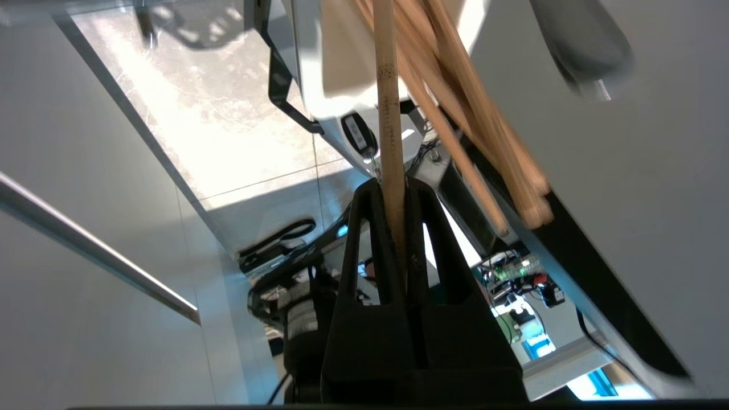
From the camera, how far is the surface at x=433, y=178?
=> Roughly 0.398 m
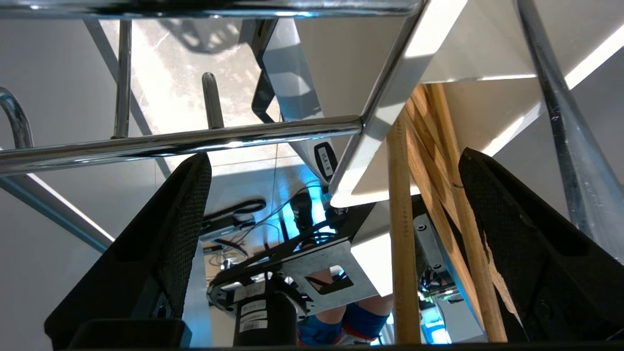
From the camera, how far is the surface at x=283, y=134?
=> Roughly 0.108 m
